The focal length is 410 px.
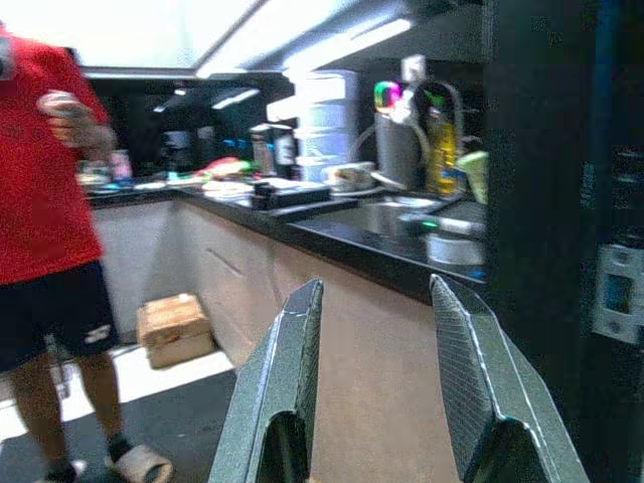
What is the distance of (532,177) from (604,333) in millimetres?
126

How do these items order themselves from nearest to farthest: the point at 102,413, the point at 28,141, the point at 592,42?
1. the point at 592,42
2. the point at 28,141
3. the point at 102,413

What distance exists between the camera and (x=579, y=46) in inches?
10.62

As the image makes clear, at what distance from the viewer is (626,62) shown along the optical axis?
0.25 m

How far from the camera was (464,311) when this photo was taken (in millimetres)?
86

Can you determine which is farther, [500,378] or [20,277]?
[20,277]

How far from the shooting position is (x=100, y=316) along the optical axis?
1.06 m

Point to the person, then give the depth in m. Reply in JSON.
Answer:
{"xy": [45, 231], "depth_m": 0.967}

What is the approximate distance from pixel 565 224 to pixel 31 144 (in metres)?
1.07

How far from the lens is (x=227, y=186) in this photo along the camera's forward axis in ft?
5.12

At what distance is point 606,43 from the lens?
25.8cm

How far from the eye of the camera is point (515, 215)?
33.1cm

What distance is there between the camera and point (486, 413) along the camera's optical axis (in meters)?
0.07

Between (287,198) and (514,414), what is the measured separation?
0.95 m

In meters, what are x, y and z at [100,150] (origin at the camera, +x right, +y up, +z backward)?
(-0.561, 0.236, -1.021)

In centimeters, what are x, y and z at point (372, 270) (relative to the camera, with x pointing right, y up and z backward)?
(7.3, -3.9, -61.0)

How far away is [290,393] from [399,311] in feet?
1.86

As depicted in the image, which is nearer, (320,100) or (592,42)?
(592,42)
